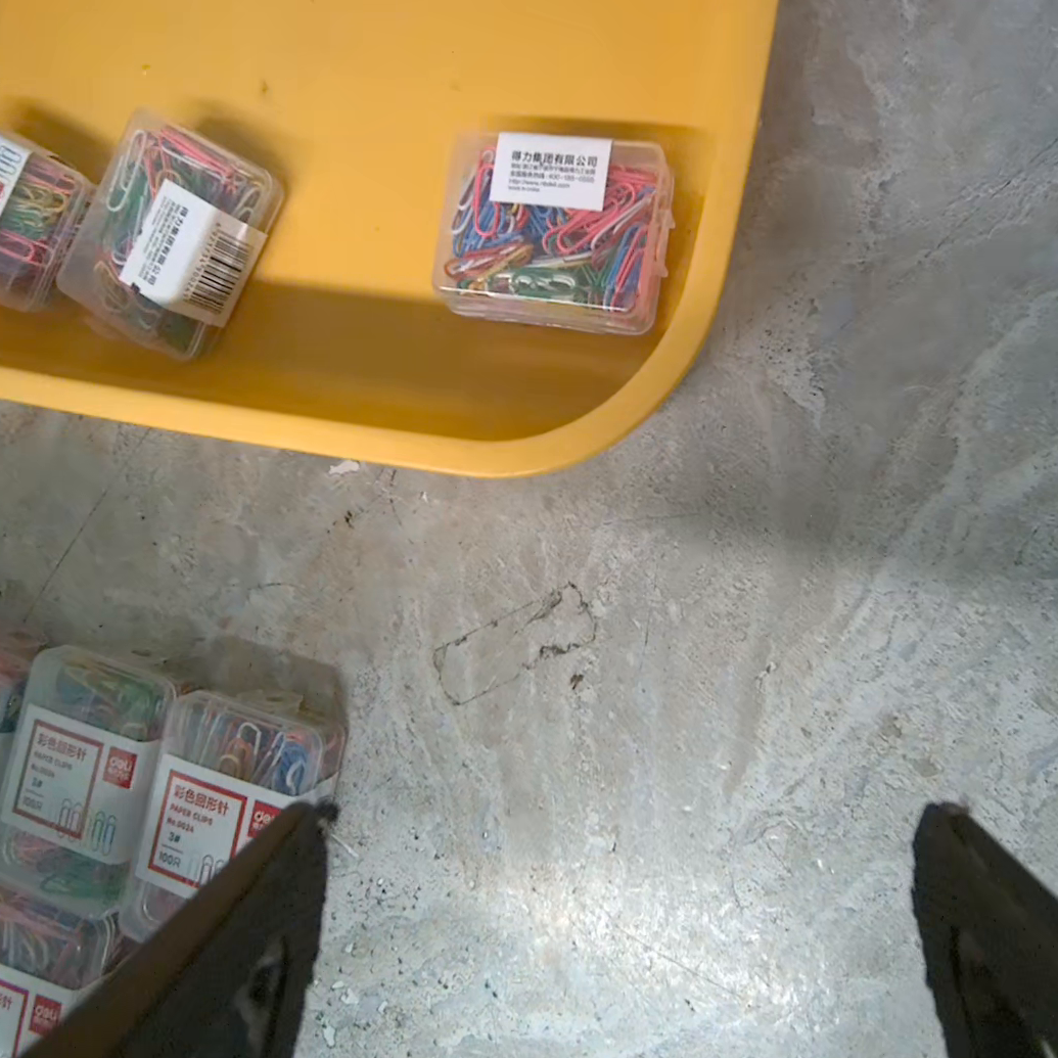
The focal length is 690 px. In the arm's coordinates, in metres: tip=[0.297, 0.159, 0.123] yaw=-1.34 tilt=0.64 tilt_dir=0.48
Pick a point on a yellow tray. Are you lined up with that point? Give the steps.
Yellow tray: at (350, 4)
Spot straight below the gripper: (684, 695)
Offset right in the picture ≈ -0.122 m
Offset up in the picture ≈ 0.230 m
Picture right, in the arm's axes = (cos(yaw), sin(yaw)) = (cos(-1.34), sin(-1.34)) = (0.229, -0.973)
Picture up, in the arm's axes = (-sin(yaw), cos(yaw)) = (0.973, 0.229)
Move = offset right × picture right + offset up × picture up = -0.122 × (0.229, -0.973) + 0.230 × (0.973, 0.229) = (0.196, 0.171) m
Target = tip + move = (0.297, 0.159) + (0.196, 0.171) = (0.493, 0.330) m
Length of the move = √(0.196² + 0.171²) = 0.260 m
Lined up (within 0.02 m)? 0.260 ≥ 0.02, so no
